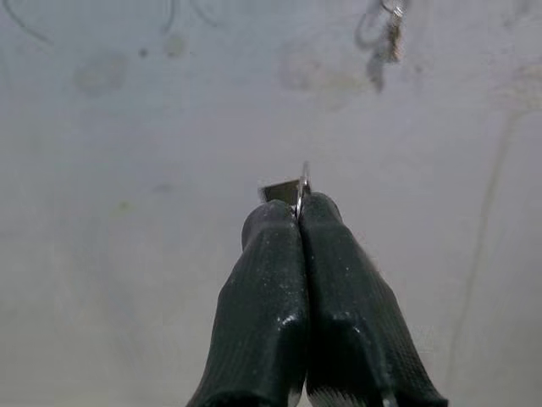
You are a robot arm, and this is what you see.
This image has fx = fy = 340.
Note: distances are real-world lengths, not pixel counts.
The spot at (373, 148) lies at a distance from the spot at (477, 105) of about 0.127 metres.
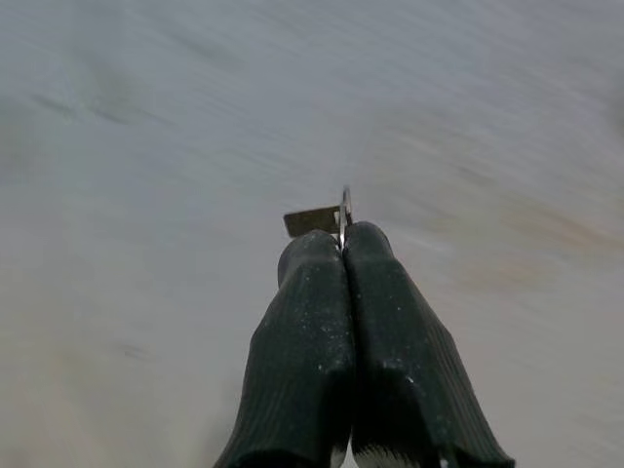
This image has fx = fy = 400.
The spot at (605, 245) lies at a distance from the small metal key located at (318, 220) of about 0.108 metres.
